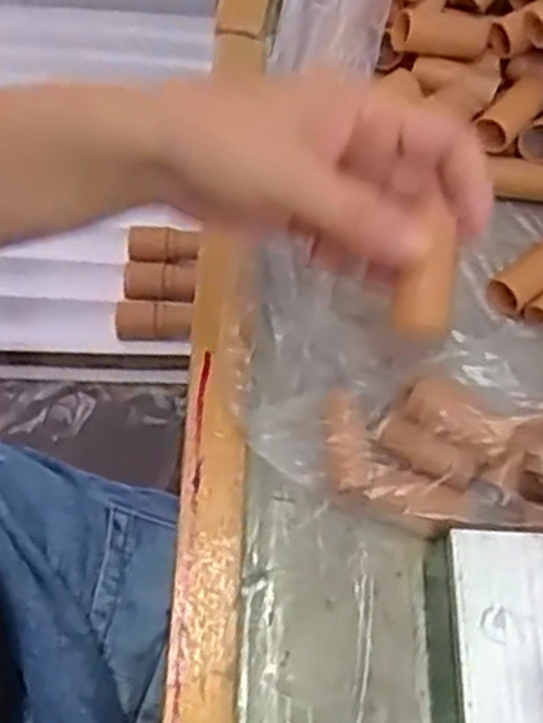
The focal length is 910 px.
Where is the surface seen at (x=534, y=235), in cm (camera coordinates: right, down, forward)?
(13.7, -6.6, 48.2)

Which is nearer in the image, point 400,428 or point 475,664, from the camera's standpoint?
point 475,664

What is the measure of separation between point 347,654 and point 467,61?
0.307 metres

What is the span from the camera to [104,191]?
34.8 cm

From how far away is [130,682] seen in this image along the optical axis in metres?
0.462

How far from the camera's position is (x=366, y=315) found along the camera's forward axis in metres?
0.451

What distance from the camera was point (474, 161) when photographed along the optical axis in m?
0.329

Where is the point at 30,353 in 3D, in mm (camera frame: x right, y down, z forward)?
(-170, -6, 633)

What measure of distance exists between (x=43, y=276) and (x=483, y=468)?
1.188ft

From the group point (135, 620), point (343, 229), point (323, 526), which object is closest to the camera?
point (343, 229)

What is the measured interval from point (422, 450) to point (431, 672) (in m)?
0.092

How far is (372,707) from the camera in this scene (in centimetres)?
37.4

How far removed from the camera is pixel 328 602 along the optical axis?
0.393 m

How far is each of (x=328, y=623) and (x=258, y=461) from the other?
7.5 centimetres

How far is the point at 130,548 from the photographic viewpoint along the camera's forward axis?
0.484 meters

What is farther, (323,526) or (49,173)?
(323,526)

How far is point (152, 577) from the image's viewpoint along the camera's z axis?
0.478 meters

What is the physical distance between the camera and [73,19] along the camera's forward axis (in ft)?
2.473

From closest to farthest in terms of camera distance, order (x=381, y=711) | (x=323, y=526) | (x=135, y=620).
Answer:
(x=381, y=711), (x=323, y=526), (x=135, y=620)

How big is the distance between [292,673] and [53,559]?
0.151 metres

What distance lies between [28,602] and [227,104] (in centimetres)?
26.1

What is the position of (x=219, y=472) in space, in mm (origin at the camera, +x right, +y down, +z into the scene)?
(-23, 48, 396)
